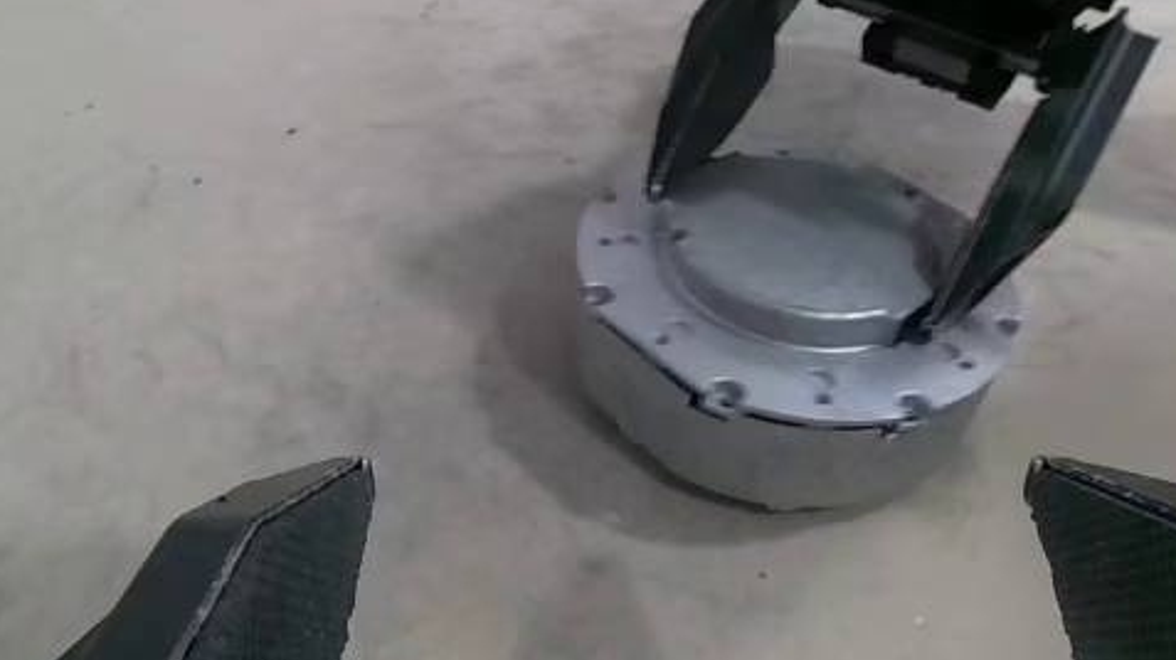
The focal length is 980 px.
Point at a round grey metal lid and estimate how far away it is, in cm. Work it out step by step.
Location: (809, 254)
Endpoints: (668, 232), (934, 272)
Size in the image = √((934 - 668)² + (272 - 232)²) = 269 px
Physical size ≈ 5.4 cm
Distance = focal length · physical size / size in the image = 980 · 5.4 / 269 = 19.7 cm
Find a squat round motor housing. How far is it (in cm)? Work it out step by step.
Location: (745, 353)
Endpoints: (580, 332), (1016, 332)
Size in the image = 1016 - 580 = 436 px
Physical size ≈ 8.7 cm
Distance = focal length · physical size / size in the image = 980 · 8.7 / 436 = 19.6 cm
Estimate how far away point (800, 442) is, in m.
0.18
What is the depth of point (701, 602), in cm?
18.5
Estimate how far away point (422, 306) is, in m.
0.23
